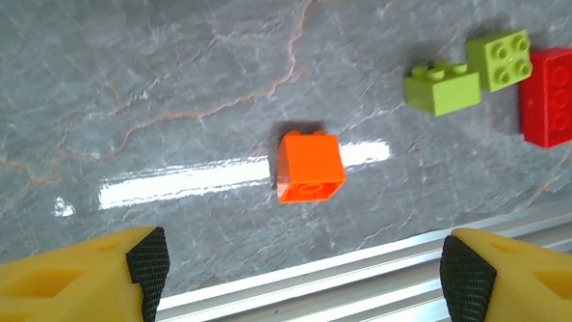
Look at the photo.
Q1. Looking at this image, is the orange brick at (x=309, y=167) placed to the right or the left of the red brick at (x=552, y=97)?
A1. Left.

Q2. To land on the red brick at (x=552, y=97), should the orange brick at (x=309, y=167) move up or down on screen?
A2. Up.

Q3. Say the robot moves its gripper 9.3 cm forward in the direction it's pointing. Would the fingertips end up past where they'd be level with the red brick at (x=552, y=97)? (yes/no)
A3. No.

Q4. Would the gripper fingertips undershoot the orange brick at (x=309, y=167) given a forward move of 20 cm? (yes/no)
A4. No.

